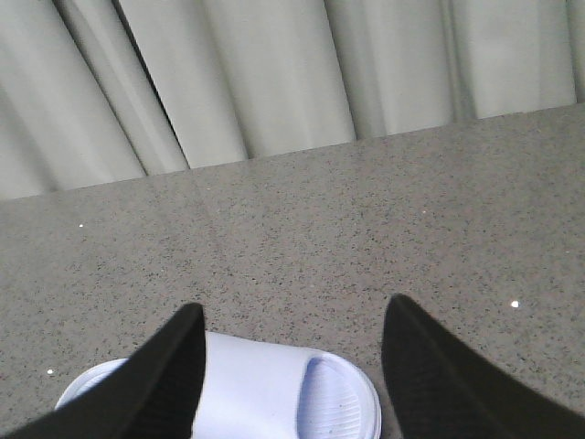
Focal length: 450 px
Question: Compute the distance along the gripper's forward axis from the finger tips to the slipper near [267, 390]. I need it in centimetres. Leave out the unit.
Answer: 13.0

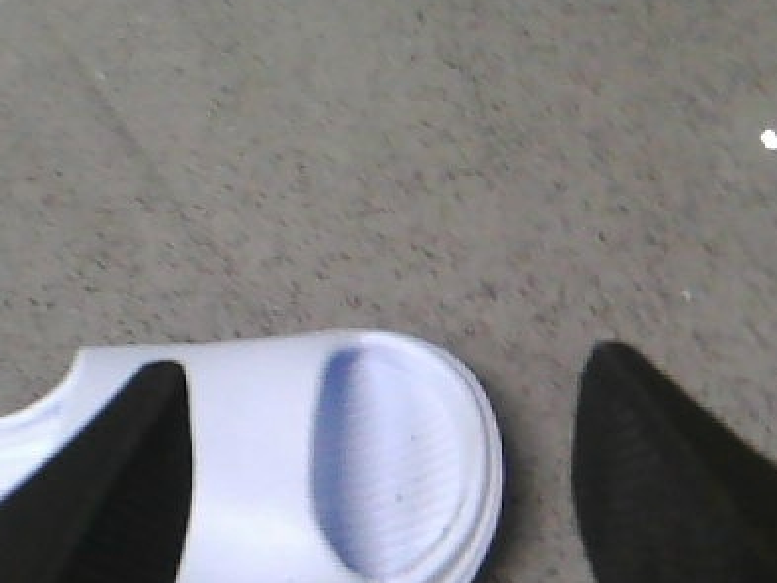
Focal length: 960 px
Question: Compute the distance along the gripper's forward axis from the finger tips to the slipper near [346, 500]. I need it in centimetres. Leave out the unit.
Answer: 13.0

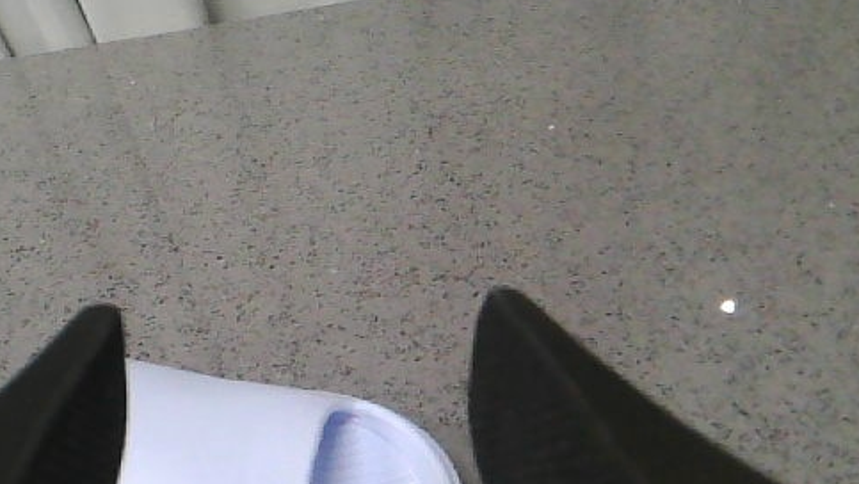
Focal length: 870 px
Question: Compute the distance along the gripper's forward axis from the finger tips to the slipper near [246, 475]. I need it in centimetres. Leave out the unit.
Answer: 13.0

